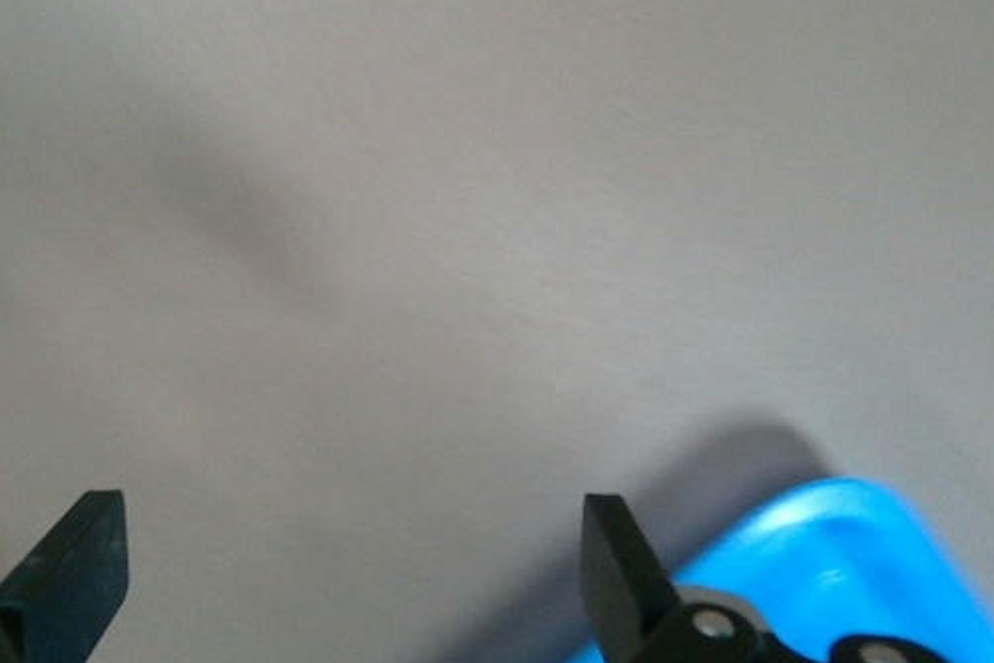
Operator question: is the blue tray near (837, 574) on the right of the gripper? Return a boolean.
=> True
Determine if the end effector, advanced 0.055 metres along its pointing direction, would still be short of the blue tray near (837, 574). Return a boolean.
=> True
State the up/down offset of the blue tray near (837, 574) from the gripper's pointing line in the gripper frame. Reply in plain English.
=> It's 0.08 metres down.
